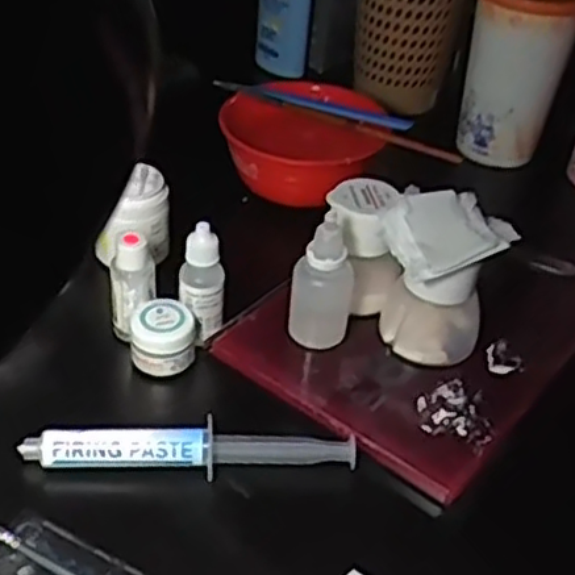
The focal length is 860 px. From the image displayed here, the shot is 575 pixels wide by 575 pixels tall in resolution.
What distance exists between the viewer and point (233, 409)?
1.517 feet

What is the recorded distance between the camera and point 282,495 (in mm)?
391

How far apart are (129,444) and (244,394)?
0.095m

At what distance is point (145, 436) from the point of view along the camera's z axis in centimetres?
38.4

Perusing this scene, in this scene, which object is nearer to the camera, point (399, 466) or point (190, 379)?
point (399, 466)

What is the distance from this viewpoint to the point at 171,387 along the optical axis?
0.447 metres

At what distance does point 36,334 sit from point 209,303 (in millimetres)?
107

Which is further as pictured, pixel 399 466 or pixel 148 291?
pixel 148 291

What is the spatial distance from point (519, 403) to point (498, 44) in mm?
264

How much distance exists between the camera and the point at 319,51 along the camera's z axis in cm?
71.9

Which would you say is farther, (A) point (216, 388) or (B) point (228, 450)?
(A) point (216, 388)

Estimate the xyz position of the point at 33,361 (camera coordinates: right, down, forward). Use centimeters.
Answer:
(-13.9, 4.1, 46.5)

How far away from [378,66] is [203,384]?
1.053ft

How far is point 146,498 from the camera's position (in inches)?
15.04

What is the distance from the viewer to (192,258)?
0.429 metres

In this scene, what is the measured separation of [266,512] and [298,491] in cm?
1.8

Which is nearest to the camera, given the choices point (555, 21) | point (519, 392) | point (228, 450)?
point (228, 450)

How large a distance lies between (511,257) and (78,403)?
276mm

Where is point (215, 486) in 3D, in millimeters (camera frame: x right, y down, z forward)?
(-33, 89, 387)

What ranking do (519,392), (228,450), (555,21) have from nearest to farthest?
1. (228,450)
2. (519,392)
3. (555,21)

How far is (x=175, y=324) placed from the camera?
428 millimetres

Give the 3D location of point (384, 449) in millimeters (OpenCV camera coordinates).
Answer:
(45, 75, 402)

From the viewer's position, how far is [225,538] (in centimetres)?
37.7
